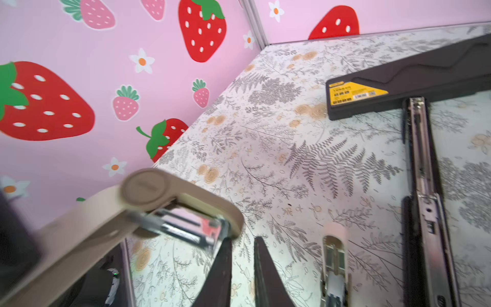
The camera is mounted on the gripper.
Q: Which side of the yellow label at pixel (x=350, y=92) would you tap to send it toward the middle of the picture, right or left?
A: right
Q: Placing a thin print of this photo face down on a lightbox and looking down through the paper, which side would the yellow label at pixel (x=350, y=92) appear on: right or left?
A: left
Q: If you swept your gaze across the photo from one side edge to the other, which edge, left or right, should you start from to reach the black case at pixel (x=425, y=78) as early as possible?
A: right
